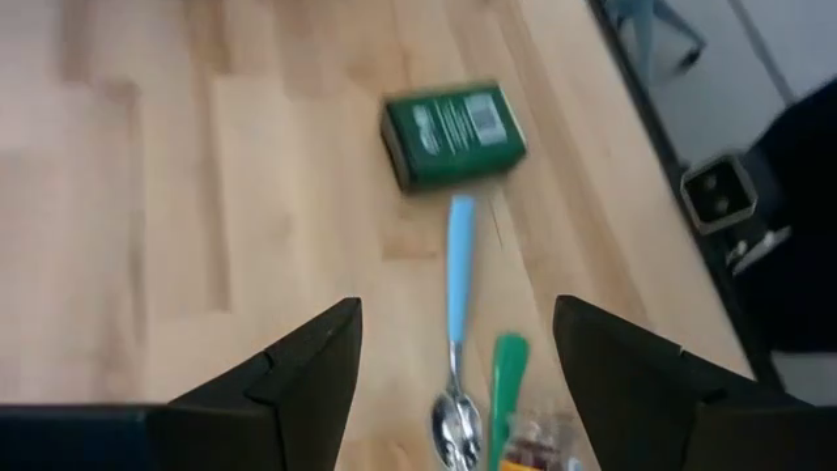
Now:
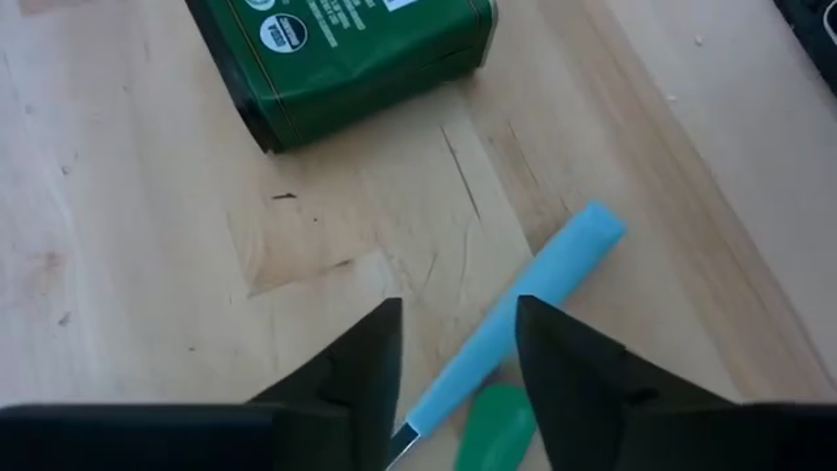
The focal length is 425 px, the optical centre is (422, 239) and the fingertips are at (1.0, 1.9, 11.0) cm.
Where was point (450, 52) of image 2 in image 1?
[500, 166]
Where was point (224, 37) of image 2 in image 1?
[406, 136]
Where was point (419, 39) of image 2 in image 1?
[490, 157]
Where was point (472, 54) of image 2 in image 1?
[509, 165]
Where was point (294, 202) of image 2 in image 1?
[411, 220]
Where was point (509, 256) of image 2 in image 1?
[515, 270]
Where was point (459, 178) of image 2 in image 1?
[494, 226]
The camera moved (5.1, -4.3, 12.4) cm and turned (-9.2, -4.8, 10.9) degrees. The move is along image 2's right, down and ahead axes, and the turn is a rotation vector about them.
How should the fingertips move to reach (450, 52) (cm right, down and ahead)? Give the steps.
Same point in image 1: (500, 166)
Lens distortion: small
Without the rotation = (500, 166) rotated by (9.2, 4.8, -10.9) degrees = (519, 73)
Disparity in x = 519 − 450 = 69 px
Pixels from centre = 519 − 422 = 97 px
Depth = (focal length × move right − pixels from centre × move ahead) / disparity = (425 × 5.1 − 97 × 12.4) / 69 = (2167.5 − 1202.8) / 69 = 964.7 / 69 = 14.0 cm
Right of the camera = (x − centre x) × depth / focal length = (450 − 422) × 14.0 / 425 = 0.9 cm
Down from the camera = (y − centre y) × depth / focal length = (52 − 239) × 14.0 / 425 = -6.2 cm
Offset = (right, down, depth) − fingertips = (0.9, -6.2, 14.0) − (1.0, 1.9, 11.0) = (-0.1, -8.1, 3.0) cm
Would closing now pinch that exact spot? no
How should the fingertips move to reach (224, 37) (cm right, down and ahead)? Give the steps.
Same point in image 1: (406, 136)
Lens distortion: small
Without the rotation = (406, 136) rotated by (9.2, 4.8, -10.9) degrees = (415, 63)
Disparity in x = 415 − 224 = 191 px
Pixels from centre = 415 − 422 = -7 px
Depth = (focal length × move right − pixels from centre × move ahead) / disparity = (425 × 5.1 − (-7) × 12.4) / 191 = (2167.5 − (-86.8)) / 191 = 2254.3 / 191 = 11.8 cm
Right of the camera = (x − centre x) × depth / focal length = (224 − 422) × 11.8 / 425 = -5.5 cm
Down from the camera = (y − centre y) × depth / focal length = (37 − 239) × 11.8 / 425 = -5.6 cm
Offset = (right, down, depth) − fingertips = (-5.5, -5.6, 11.8) − (1.0, 1.9, 11.0) = (-6.5, -7.5, 0.8) cm
Would closing now pinch that exact spot? no
